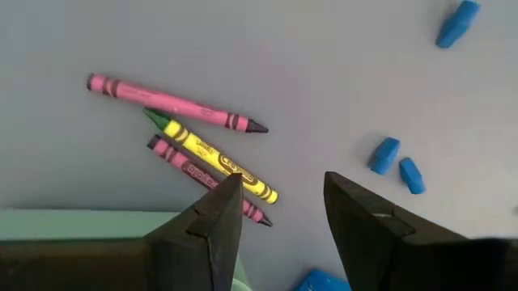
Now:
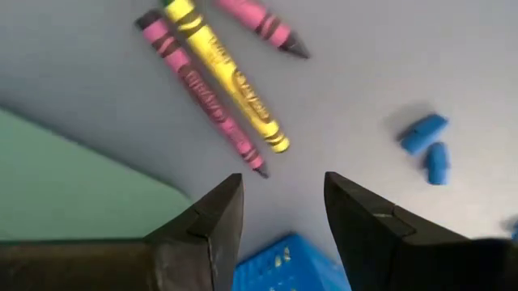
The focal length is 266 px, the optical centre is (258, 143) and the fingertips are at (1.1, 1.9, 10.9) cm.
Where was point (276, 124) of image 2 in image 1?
[262, 183]
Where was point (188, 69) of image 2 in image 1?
[187, 164]
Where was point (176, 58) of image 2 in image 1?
[177, 160]
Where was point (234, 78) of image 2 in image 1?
[220, 160]
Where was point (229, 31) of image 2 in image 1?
[208, 132]
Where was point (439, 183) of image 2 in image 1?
[419, 191]
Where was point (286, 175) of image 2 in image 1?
[287, 220]
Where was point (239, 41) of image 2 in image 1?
[216, 136]
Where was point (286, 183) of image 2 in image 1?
[290, 226]
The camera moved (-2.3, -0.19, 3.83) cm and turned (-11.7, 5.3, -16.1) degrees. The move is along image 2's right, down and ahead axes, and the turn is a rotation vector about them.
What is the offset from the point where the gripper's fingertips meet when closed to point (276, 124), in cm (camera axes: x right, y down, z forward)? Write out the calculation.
In image 1: (262, 183)
Lens distortion: small
Corrected for the turn = (262, 183) rotated by (11.7, -5.3, 16.1) degrees = (234, 125)
Parallax in x = 234 − 276 = -42 px
Pixels from centre = 234 − 258 = -24 px
Depth = (focal length × move right − pixels from centre × move ahead) ÷ parallax = (266 × (-2.3) − (-24) × 3.83) ÷ (-42) = (-611.8 − (-91.92)) ÷ (-42) = -519.88 ÷ (-42) = 12.4 cm
Right of the camera = (x − centre x) × depth ÷ focal length = (276 − 258) × 12.4 ÷ 266 = 0.8 cm
Down from the camera = (y − centre y) × depth ÷ focal length = (124 − 143) × 12.4 ÷ 266 = -0.9 cm
From the fingertips = (right, down, depth) − fingertips = (0.8, -0.9, 12.4) − (1.1, 1.9, 10.9) = (-0.3, -2.8, 1.5) cm
Between the fingers? no
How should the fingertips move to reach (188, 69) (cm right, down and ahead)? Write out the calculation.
In image 1: (187, 164)
Lens distortion: small
Corrected for the turn = (187, 164) rotated by (11.7, -5.3, 16.1) degrees = (164, 85)
Parallax in x = 164 − 188 = -24 px
Pixels from centre = 164 − 258 = -94 px
Depth = (focal length × move right − pixels from centre × move ahead) ÷ parallax = (266 × (-2.3) − (-94) × 3.83) ÷ (-24) = (-611.8 − (-360.02)) ÷ (-24) = -251.78 ÷ (-24) = 10.5 cm
Right of the camera = (x − centre x) × depth ÷ focal length = (188 − 258) × 10.5 ÷ 266 = -2.8 cm
Down from the camera = (y − centre y) × depth ÷ focal length = (69 − 143) × 10.5 ÷ 266 = -2.9 cm
From the fingertips = (right, down, depth) − fingertips = (-2.8, -2.9, 10.5) − (1.1, 1.9, 10.9) = (-3.9, -4.8, -0.4) cm
Between the fingers? no
